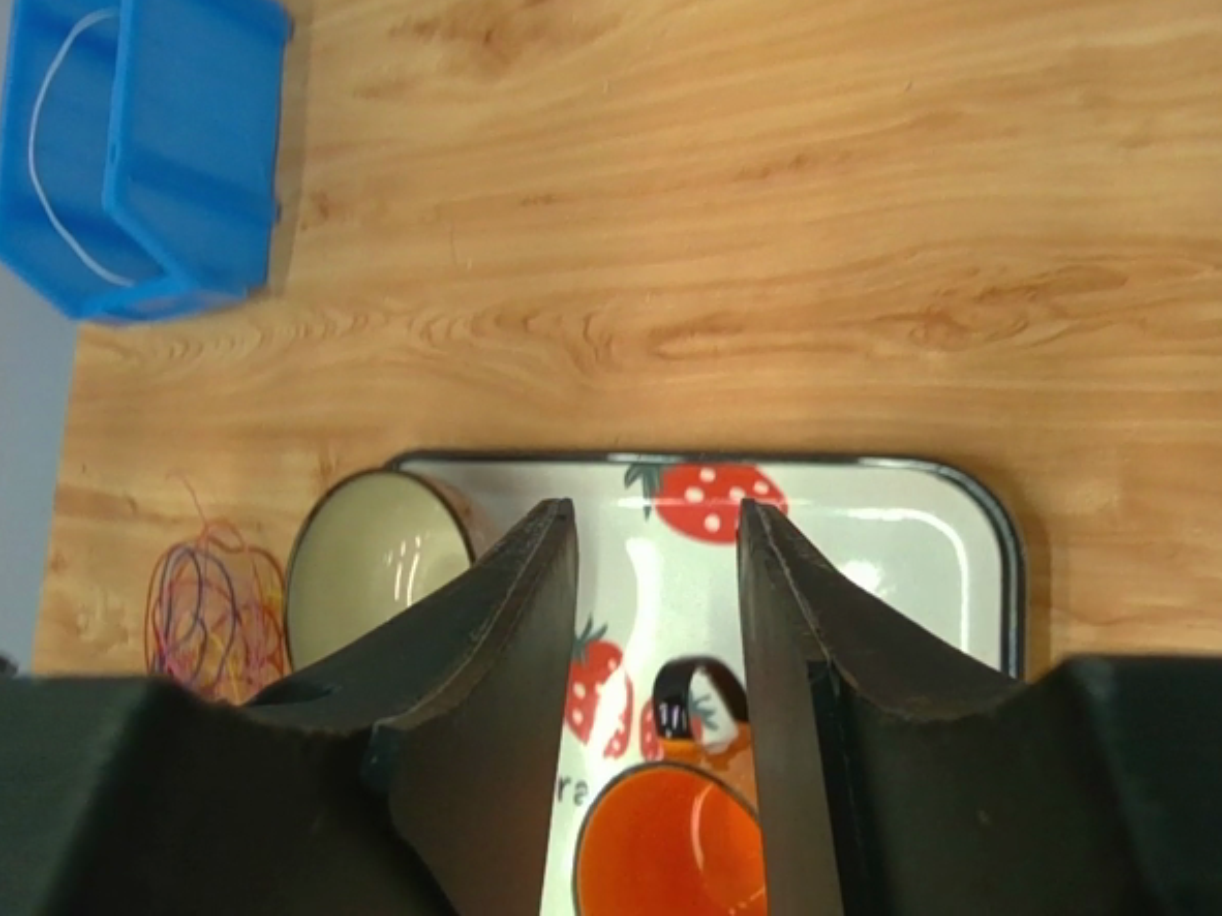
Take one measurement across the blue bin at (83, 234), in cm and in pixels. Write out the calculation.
Actual span ≈ 18.1 cm
Opposite edges: (0, 108), (276, 140)
Span in pixels = √((276 - 0)² + (140 - 108)²) = 278 px
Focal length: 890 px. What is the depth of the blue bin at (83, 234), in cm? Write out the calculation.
Depth = focal length · actual span / span in pixels = 890 · 18.1 / 278 = 57.9 cm
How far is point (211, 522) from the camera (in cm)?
60.0
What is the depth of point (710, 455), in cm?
40.2
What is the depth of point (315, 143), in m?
0.598
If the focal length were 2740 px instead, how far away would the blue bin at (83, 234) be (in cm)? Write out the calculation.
Depth = focal length · actual span / span in pixels = 2740 · 18.1 / 278 = 178.4 cm
